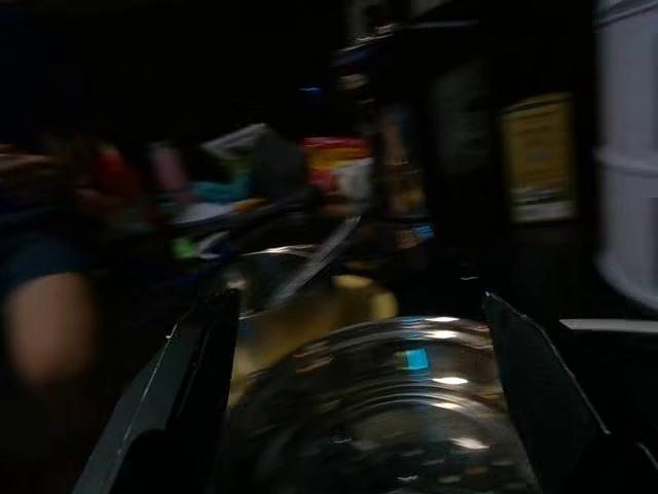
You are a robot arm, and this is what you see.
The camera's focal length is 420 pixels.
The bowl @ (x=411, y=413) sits 21.8 cm from the camera.
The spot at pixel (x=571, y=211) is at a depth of 48.3 cm.
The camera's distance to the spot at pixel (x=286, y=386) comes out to 23.2 cm.
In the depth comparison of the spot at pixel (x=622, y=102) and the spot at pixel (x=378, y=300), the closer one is the spot at pixel (x=622, y=102).
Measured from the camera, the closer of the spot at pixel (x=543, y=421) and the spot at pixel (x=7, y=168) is the spot at pixel (x=543, y=421).
